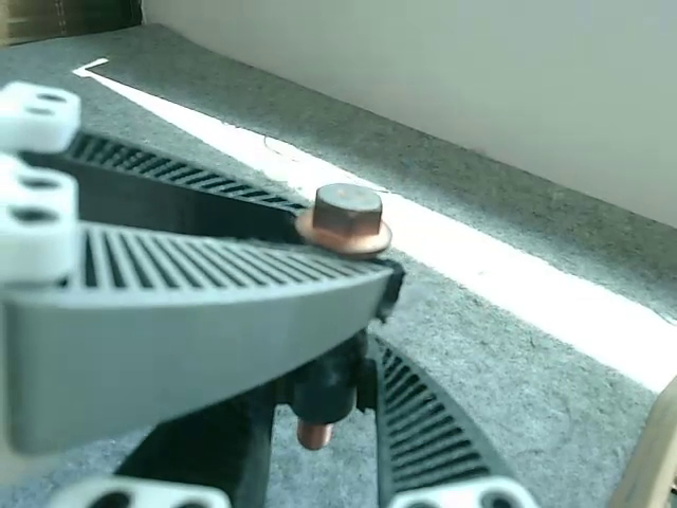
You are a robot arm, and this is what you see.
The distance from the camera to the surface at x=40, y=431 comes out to 52 mm.
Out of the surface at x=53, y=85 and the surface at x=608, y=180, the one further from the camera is the surface at x=53, y=85.
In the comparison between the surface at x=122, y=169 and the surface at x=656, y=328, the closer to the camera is the surface at x=122, y=169.
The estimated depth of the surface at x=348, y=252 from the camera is 99 mm.
